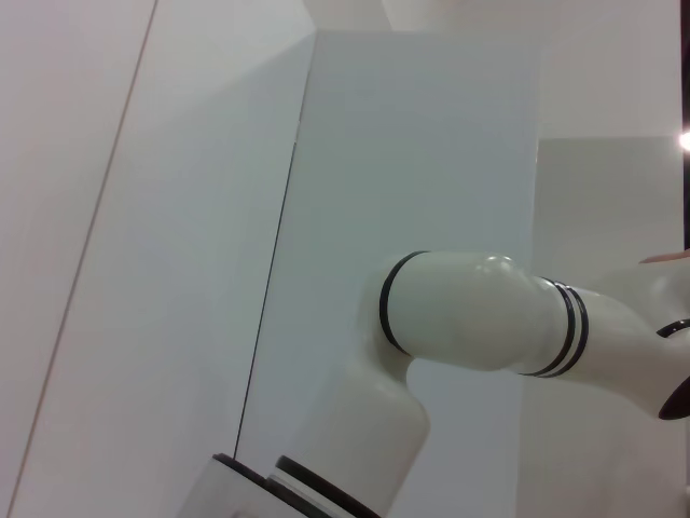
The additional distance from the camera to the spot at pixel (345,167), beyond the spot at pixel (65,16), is 43.0 centimeters.
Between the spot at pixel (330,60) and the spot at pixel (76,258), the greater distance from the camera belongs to the spot at pixel (330,60).
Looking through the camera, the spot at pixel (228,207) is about 89.5 centimeters away.
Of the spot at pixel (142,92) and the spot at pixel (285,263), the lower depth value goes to the spot at pixel (142,92).
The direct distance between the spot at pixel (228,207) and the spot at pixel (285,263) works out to 15.3 centimeters.
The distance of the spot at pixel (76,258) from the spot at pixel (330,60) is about 65.8 centimeters.
